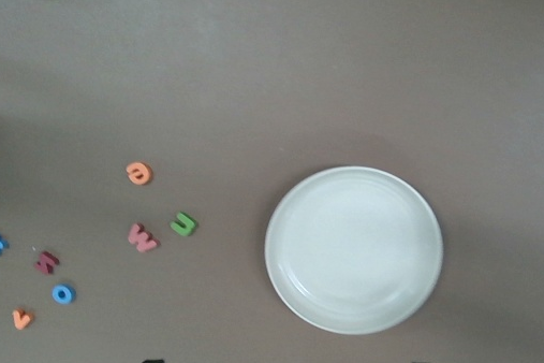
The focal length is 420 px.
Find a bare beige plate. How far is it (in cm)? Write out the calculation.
Location: (355, 250)
Edge pixels: (264, 250), (443, 250)
Apparent size = 443 - 264 = 179 px
Physical size ≈ 20.2 cm
Depth = focal length × physical size / apparent size = 420 × 20.2 / 179 = 47.4 cm
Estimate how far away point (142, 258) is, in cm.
51.6
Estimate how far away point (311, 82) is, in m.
0.45
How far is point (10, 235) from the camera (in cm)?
52.1
